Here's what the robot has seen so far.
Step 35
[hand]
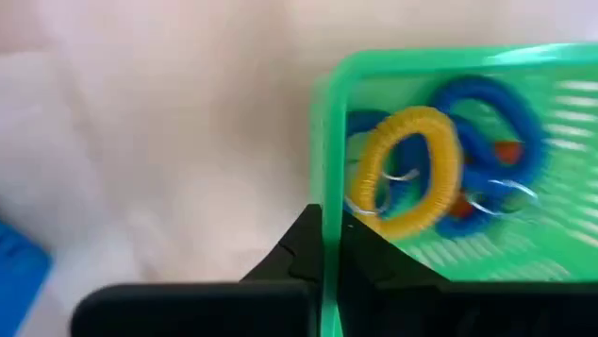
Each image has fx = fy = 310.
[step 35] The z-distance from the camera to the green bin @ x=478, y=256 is 16.3 cm.
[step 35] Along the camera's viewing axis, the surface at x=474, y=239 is 16.3 cm out.
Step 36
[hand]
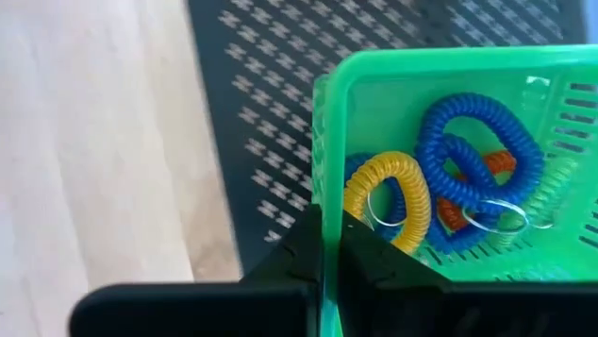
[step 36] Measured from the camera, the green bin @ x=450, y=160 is 15.9 cm away.
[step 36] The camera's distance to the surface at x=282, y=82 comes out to 15.7 cm.
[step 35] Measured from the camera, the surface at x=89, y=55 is 11.9 cm away.
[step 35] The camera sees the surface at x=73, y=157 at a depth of 13.2 cm.
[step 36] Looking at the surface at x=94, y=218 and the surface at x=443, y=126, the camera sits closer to the surface at x=443, y=126.
